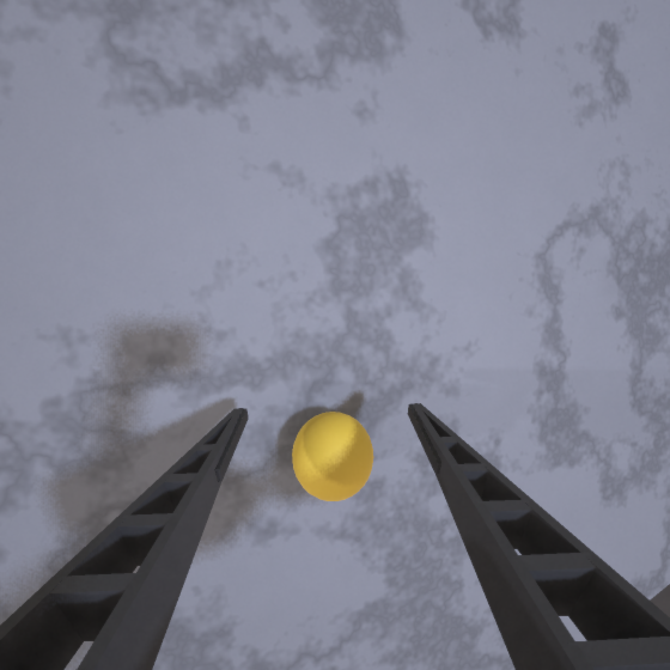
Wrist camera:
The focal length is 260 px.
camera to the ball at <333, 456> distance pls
4.6 inches
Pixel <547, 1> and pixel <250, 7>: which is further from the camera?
pixel <547, 1>
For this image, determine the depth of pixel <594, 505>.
8.2 inches
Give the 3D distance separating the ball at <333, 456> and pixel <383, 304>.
3.6 inches
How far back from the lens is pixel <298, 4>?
5.6 inches
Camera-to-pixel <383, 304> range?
6.4 inches
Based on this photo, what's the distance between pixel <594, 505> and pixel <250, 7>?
16.1 inches
